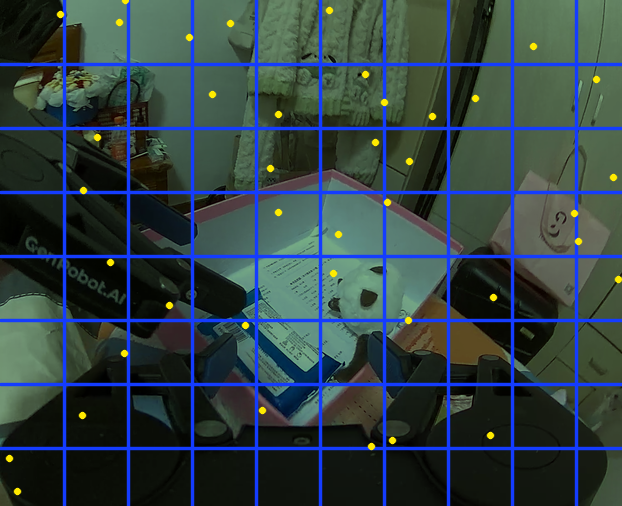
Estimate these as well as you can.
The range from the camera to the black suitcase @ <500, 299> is 73.9 cm.
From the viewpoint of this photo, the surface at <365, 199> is 40.1 cm away.
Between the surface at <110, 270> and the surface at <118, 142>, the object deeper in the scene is the surface at <118, 142>.
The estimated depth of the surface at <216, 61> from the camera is 118.6 cm.
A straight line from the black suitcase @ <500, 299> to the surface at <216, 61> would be 145.0 cm long.
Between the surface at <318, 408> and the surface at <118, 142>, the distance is 103.4 cm.
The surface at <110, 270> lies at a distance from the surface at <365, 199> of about 36.4 cm.
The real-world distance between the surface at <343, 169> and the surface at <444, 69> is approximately 58.2 cm.
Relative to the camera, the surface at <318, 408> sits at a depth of 25.8 cm.
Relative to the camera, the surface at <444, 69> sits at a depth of 91.8 cm.
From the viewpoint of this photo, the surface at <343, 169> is 123.0 cm away.
